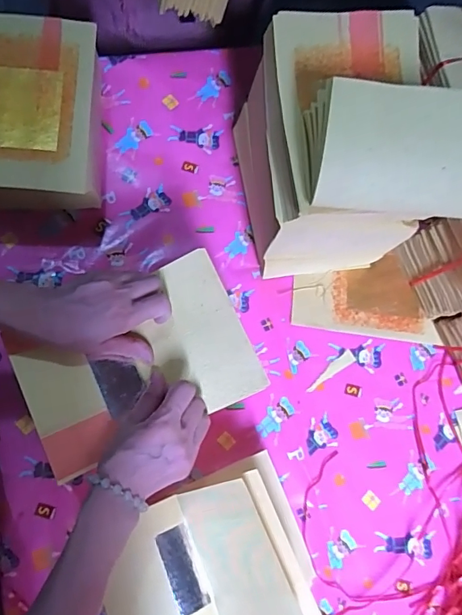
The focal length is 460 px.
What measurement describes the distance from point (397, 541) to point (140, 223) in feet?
1.783

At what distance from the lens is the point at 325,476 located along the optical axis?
61.3 cm

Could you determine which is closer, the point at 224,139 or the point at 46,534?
the point at 46,534

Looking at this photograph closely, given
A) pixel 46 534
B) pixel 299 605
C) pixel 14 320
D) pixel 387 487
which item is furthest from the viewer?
pixel 387 487

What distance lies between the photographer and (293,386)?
2.071ft

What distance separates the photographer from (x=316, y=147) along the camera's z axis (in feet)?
1.487

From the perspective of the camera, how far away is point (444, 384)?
2.176 ft

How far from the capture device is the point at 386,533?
611mm

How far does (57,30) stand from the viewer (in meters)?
0.552

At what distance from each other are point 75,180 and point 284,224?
0.814ft

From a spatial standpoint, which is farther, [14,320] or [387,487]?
[387,487]

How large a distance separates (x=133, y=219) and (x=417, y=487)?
0.529m

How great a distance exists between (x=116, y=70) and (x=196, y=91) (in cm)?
12.3

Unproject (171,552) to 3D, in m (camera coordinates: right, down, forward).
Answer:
(-0.068, 0.279, 0.514)

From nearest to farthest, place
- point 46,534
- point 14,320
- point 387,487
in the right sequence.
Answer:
1. point 14,320
2. point 46,534
3. point 387,487

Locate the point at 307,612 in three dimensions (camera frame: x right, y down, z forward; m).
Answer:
(0.075, 0.304, 0.461)

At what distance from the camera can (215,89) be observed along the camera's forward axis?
2.260ft

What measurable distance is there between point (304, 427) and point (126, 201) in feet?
1.304

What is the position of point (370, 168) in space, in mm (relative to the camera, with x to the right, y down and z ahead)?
(128, -129, 439)

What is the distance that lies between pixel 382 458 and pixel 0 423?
1.641ft

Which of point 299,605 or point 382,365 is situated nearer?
point 299,605

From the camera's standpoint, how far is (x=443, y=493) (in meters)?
0.633

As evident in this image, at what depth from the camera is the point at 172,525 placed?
52.1cm
